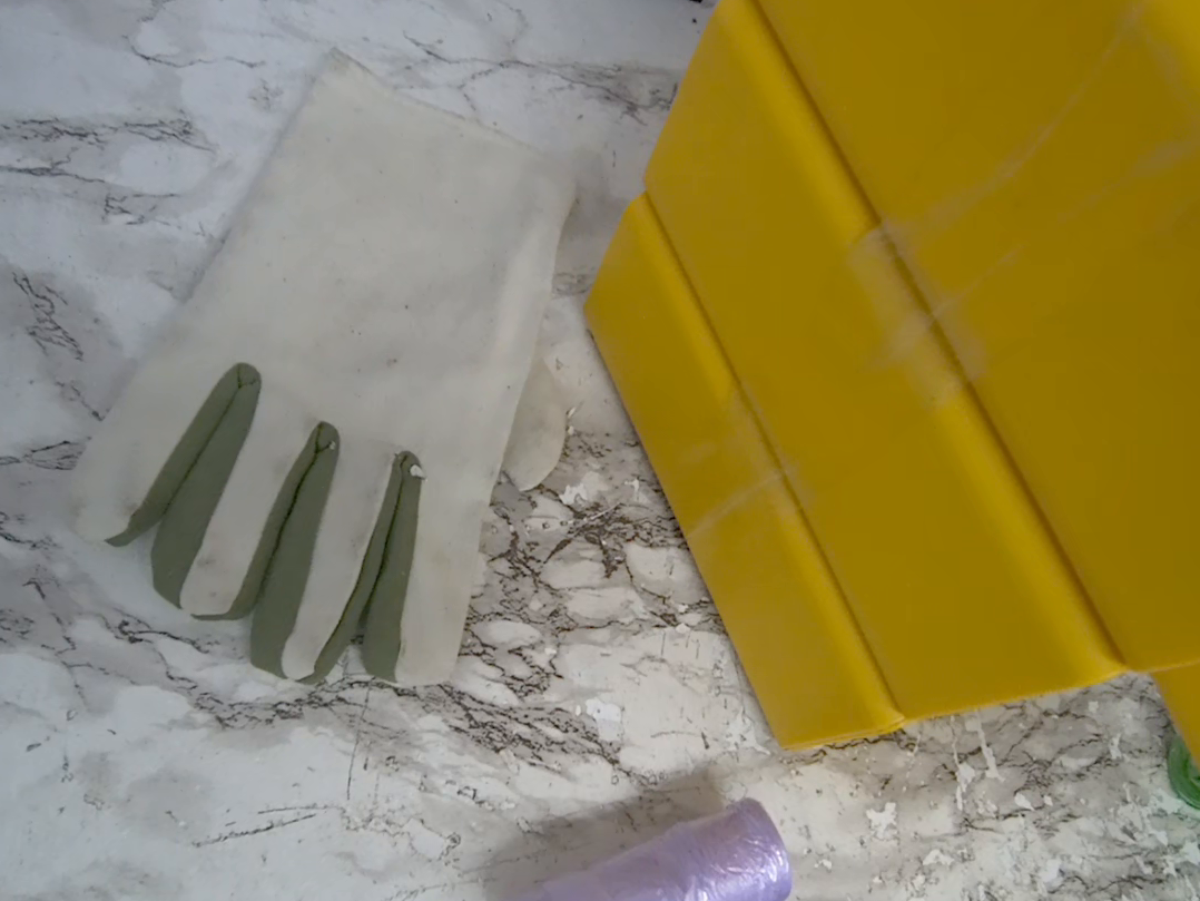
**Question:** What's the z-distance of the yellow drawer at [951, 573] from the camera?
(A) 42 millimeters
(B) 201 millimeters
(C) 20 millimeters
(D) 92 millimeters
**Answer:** B

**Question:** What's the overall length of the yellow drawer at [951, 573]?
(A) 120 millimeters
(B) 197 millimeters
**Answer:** B

